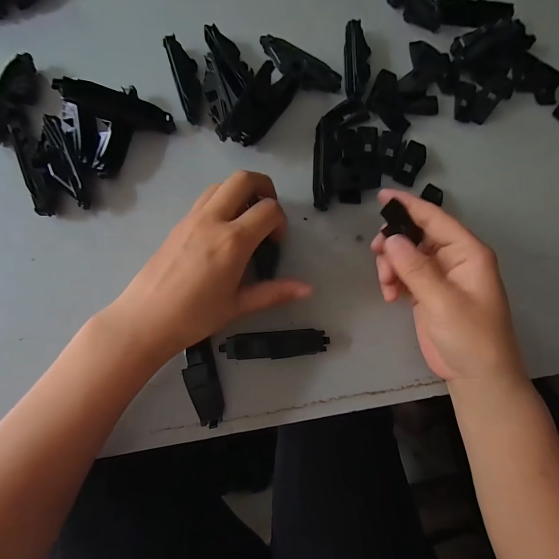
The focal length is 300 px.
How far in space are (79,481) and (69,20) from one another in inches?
14.70

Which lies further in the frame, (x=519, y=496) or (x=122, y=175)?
(x=122, y=175)

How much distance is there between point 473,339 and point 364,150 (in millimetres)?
177

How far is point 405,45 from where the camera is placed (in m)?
0.286

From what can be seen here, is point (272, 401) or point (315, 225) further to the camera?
point (315, 225)

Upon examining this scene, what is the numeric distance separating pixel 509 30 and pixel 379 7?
0.122 meters

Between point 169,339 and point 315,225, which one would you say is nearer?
point 169,339

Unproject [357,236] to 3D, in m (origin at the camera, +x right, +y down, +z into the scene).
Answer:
(0.066, -0.036, 0.254)

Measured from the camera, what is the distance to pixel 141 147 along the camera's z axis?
25.5 cm

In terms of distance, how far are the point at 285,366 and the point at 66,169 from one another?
22.6cm

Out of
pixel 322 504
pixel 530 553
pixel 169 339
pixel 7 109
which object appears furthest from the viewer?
pixel 322 504

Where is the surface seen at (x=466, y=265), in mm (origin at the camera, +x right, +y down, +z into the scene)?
(117, -8, 187)

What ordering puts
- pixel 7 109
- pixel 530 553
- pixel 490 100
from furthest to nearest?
1. pixel 490 100
2. pixel 7 109
3. pixel 530 553

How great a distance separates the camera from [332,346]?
0.237 m

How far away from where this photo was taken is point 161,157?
257 millimetres

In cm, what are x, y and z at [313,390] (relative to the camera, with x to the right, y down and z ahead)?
(2.7, 8.7, 23.2)

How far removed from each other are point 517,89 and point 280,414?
1.220ft

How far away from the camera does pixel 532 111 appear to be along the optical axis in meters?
0.287

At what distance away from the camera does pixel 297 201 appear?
9.98 inches

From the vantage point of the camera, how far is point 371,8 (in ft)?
0.967

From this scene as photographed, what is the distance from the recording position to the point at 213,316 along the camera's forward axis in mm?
192

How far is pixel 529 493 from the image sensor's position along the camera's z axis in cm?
19.1

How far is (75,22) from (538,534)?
537mm
